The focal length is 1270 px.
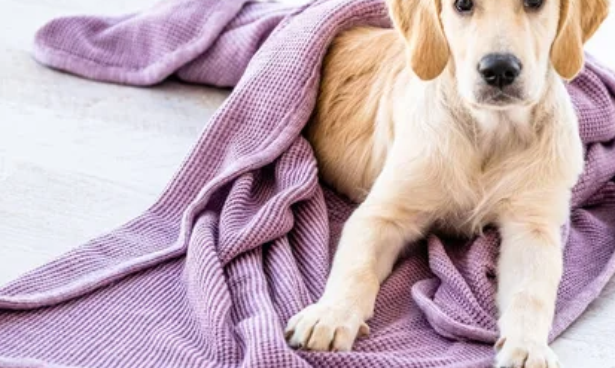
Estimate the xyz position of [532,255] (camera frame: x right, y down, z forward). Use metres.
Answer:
(0.46, 0.15, 2.57)

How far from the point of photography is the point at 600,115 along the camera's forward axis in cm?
313

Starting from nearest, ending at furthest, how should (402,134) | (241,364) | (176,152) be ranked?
(241,364) < (402,134) < (176,152)

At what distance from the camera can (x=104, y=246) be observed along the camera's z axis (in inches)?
107

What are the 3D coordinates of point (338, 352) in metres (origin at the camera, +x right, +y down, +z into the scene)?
(0.06, 0.31, 2.33)

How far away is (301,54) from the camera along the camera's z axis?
3.10m

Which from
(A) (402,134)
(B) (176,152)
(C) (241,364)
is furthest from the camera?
(B) (176,152)

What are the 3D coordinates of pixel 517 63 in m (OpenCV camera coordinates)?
(0.40, -0.23, 2.39)

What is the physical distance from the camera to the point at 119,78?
12.0 feet

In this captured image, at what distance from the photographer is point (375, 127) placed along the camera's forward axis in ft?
9.78

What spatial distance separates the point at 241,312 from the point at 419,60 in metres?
0.63

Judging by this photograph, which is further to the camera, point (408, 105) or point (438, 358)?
point (408, 105)

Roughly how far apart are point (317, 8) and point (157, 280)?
968 mm

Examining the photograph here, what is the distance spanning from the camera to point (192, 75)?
144 inches

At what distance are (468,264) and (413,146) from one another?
0.28 metres

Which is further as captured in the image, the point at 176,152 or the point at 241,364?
the point at 176,152

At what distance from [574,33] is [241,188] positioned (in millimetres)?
811

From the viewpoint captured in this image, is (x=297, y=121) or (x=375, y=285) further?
(x=297, y=121)

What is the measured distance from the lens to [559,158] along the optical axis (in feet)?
8.85

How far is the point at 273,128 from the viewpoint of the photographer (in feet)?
9.91

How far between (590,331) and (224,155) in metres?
0.97

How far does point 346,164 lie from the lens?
3.03m

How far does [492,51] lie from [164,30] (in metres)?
1.51
